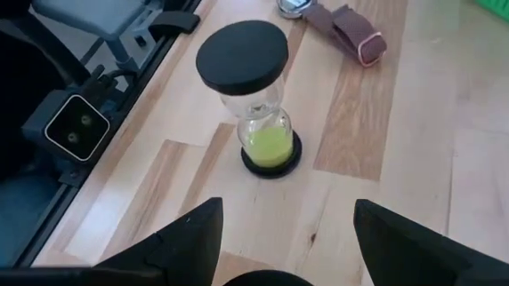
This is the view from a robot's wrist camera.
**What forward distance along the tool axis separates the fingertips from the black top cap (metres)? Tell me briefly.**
I'd say 0.052m.

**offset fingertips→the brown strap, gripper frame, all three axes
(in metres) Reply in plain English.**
0.058m to the right, 0.079m up and 0.175m forward, relative to the hand.

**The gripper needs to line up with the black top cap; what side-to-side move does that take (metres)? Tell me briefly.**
Roughly 0.020m to the left for the black top cap.

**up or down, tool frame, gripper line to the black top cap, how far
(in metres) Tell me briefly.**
A correction of 0.054m up.

